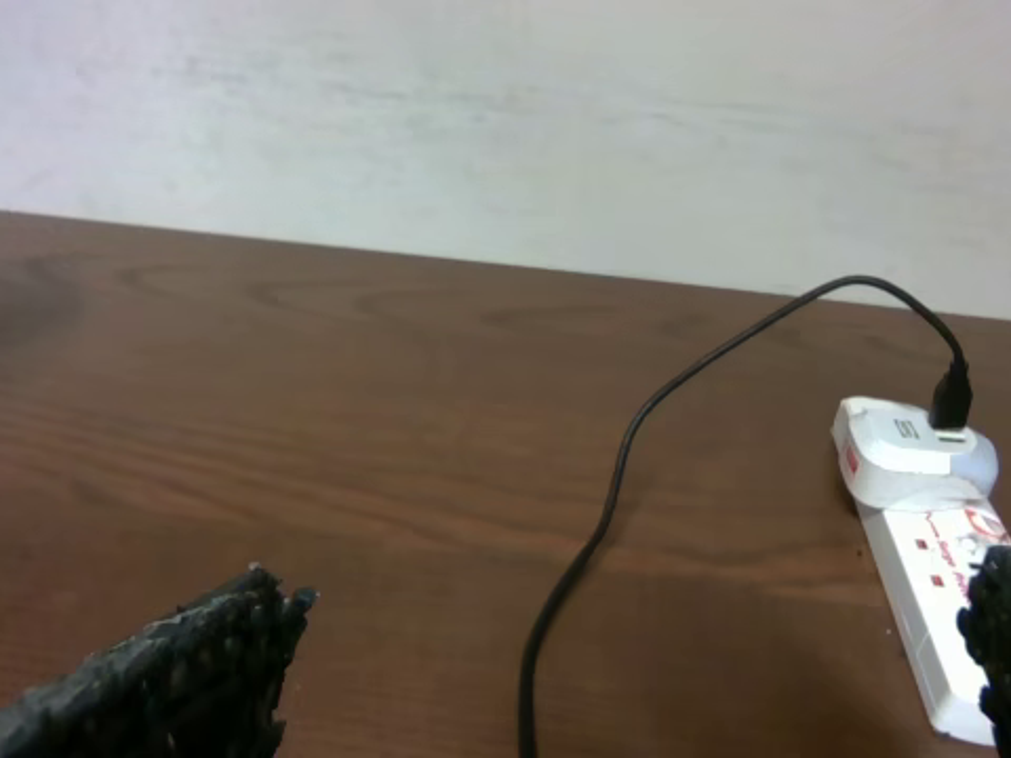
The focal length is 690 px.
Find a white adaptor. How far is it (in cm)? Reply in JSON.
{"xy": [921, 472], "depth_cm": 32.2}
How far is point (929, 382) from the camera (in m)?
0.499
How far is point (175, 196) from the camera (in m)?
0.627
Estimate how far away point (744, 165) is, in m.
0.565
